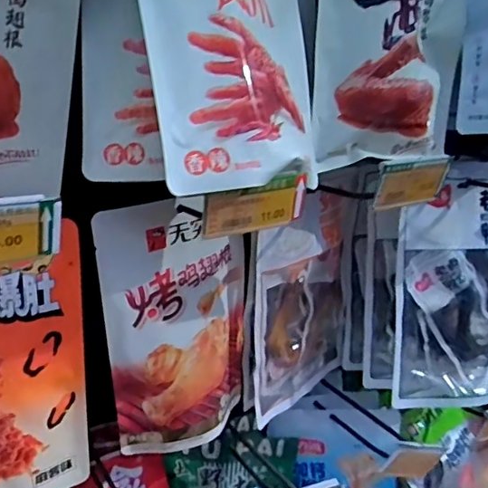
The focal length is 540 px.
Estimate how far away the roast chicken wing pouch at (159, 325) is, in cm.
51.3
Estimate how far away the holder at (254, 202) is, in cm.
38.9
